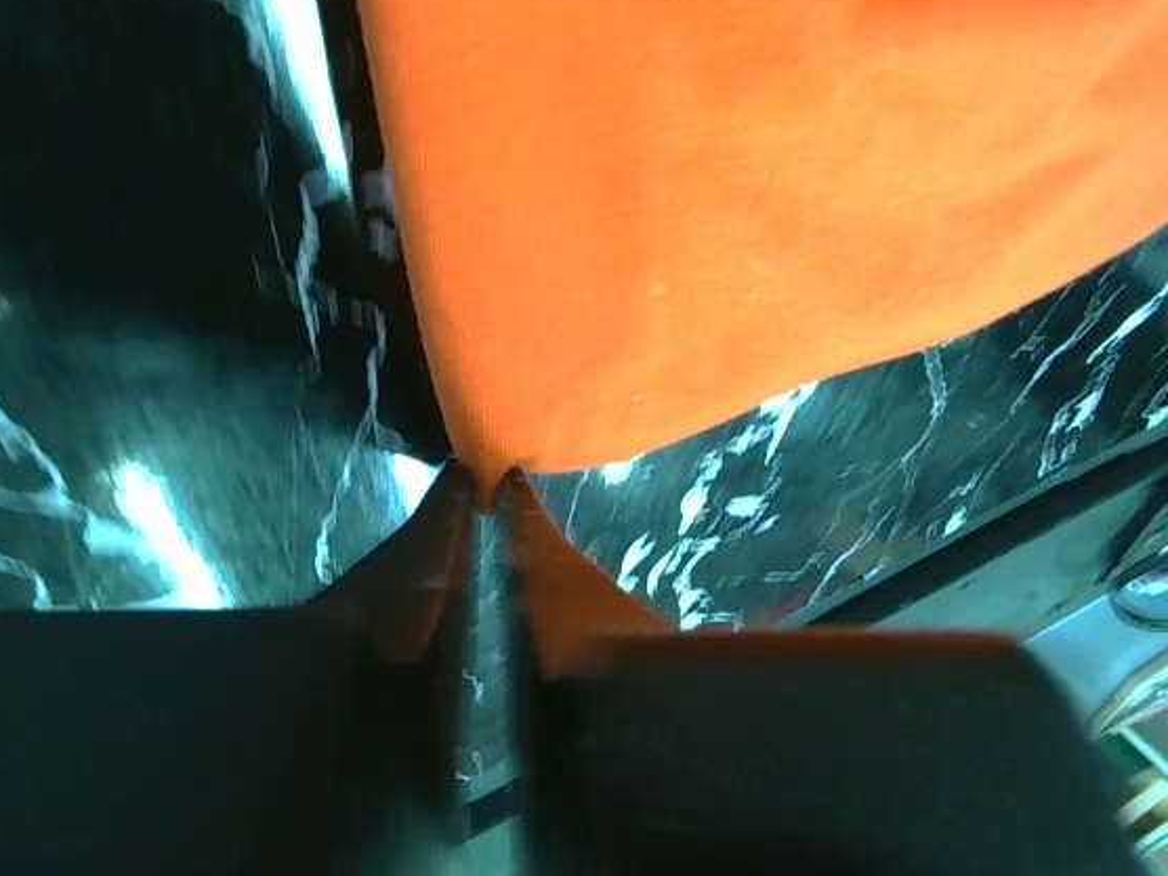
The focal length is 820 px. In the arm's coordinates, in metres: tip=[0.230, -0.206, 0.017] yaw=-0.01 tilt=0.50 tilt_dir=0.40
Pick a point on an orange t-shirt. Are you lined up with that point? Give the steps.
Orange t-shirt: pixel (740, 135)
Going straight down, the gripper lands at: (476, 467)
Error right in the picture ≈ 0.043 m
Error up in the picture ≈ 0.058 m
Picture right, in the arm's axes = (cos(yaw), sin(yaw)) = (cos(-0.01), sin(-0.01)) = (1.000, -0.010)
Picture up, in the arm's axes = (-sin(yaw), cos(yaw)) = (0.010, 1.000)
Move = error right × picture right + error up × picture up = 0.043 × (1.000, -0.010) + 0.058 × (0.010, 1.000) = (0.044, 0.058) m
New position = tip + move = (0.230, -0.206) + (0.044, 0.058) = (0.274, -0.148) m
Length of the move = √(0.044² + 0.058²) = 0.073 m
Lined up (within 0.02 m)? 0.073 ≥ 0.02, so no
